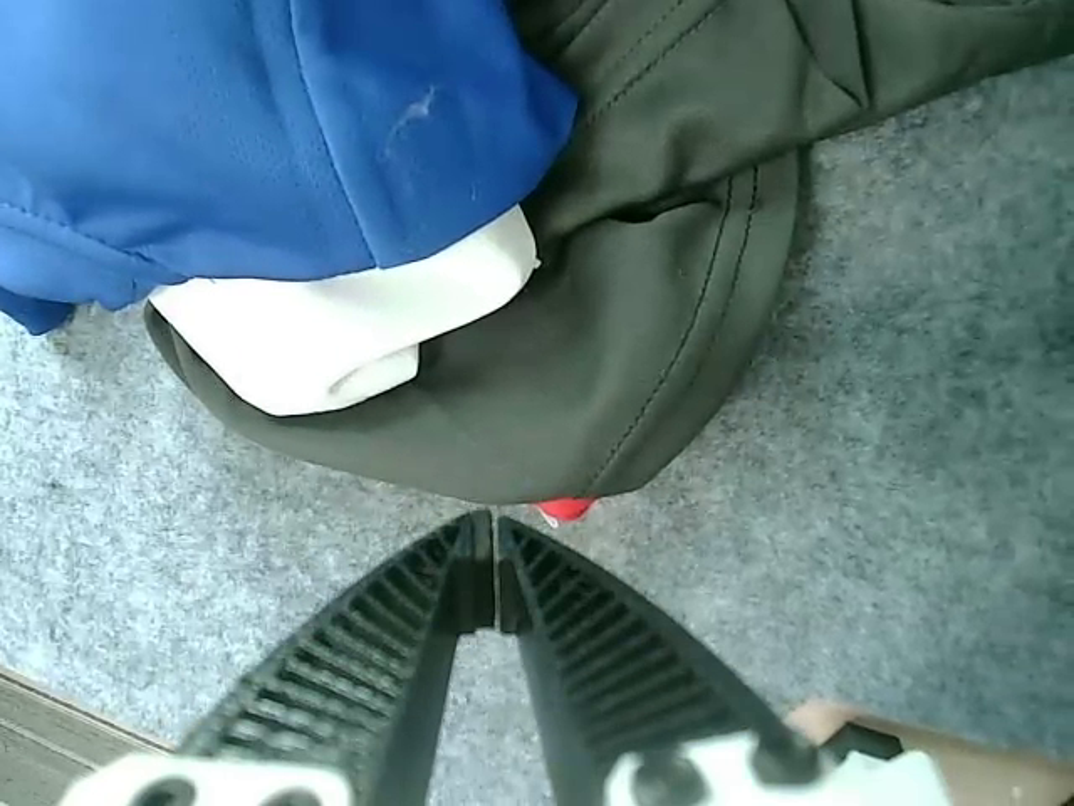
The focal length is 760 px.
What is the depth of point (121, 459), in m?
0.276
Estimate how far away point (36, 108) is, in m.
0.142
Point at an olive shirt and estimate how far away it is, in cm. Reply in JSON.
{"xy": [672, 303], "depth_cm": 17.8}
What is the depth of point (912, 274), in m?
0.195
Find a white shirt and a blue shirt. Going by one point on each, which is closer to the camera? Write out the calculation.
White shirt: at (354, 328), depth ≈ 18.0 cm
Blue shirt: at (254, 136), depth ≈ 14.0 cm
Depths: 14.0 < 18.0
Closer: blue shirt
